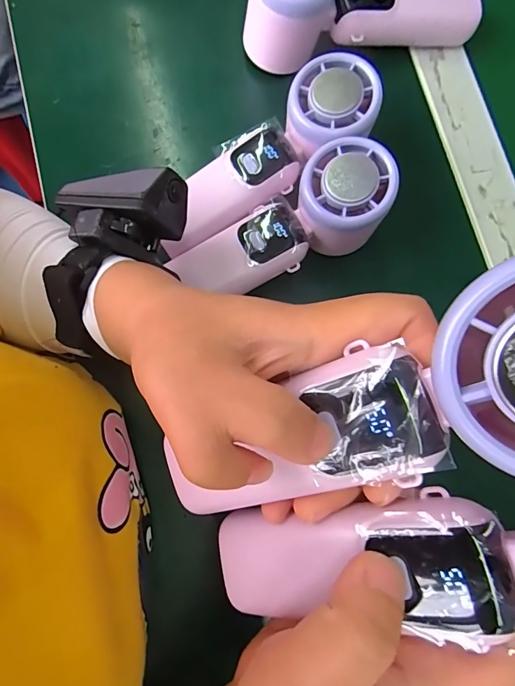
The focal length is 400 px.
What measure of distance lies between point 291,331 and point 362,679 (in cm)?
10.3

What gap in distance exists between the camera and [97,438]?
189 mm

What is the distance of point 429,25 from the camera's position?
1.020 ft

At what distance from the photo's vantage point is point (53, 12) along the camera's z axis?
322mm

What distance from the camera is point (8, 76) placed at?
0.560 m

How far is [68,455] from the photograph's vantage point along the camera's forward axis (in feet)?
0.564

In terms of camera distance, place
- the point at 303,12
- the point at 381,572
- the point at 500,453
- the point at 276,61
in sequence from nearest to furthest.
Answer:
the point at 500,453 < the point at 381,572 < the point at 303,12 < the point at 276,61

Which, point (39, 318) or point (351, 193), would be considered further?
point (351, 193)

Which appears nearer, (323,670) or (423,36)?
(323,670)

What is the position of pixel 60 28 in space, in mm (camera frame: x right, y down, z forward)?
(-159, -251, 320)

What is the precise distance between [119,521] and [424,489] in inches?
5.44

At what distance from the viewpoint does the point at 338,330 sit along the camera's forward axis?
138mm

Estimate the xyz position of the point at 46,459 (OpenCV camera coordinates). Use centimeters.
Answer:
(-9.2, 5.1, 16.4)

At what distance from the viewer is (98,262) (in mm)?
188

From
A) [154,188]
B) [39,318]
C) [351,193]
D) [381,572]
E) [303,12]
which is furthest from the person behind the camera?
[303,12]

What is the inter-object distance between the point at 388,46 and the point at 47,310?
0.317 metres

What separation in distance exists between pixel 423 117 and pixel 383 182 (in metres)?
0.145

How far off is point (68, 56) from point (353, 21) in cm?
21.9

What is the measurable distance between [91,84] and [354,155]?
0.224 metres

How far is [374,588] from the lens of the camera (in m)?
0.122

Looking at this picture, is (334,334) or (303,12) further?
(303,12)

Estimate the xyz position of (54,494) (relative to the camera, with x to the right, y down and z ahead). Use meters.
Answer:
(-0.088, 0.066, 0.163)

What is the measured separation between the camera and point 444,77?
332mm
